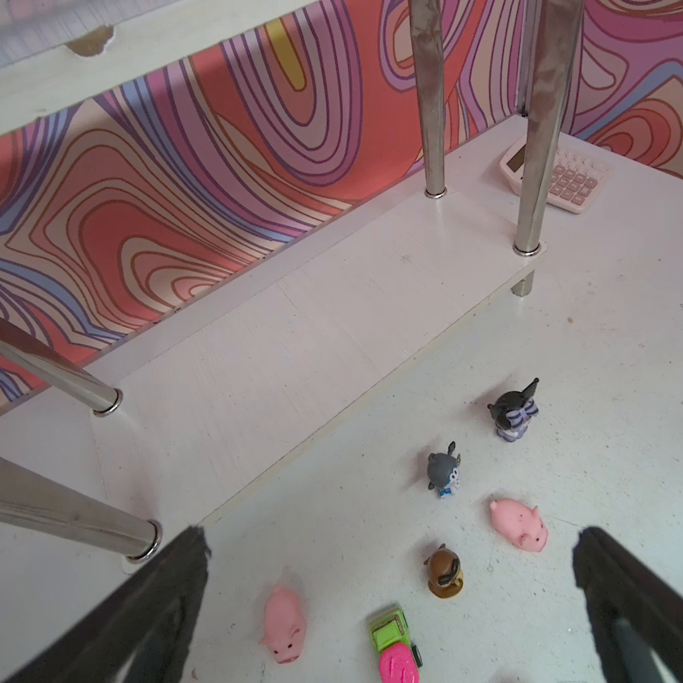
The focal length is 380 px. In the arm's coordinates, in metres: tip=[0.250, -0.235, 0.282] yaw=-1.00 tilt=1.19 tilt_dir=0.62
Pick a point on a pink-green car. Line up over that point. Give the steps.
Pink-green car: pixel (396, 644)
Where the gripper would land: (432, 645)
Gap right in the image ≈ -0.026 m
Gap up in the image ≈ -0.001 m
Image right, in the arm's axes = (cos(yaw), sin(yaw)) = (cos(-1.00), sin(-1.00)) = (0.540, -0.841)
Image up, in the arm's axes = (-sin(yaw), cos(yaw)) = (0.841, 0.540)
Move = gap right × image right + gap up × image up = -0.026 × (0.540, -0.841) + (-0.001) × (0.841, 0.540) = (-0.015, 0.021) m
Target = tip + move = (0.250, -0.235) + (-0.015, 0.021) = (0.235, -0.214) m
Length of the move = √((-0.015)² + 0.021²) = 0.026 m
Lined up before the move (within 0.02 m)? 0.026 ≥ 0.02, so no
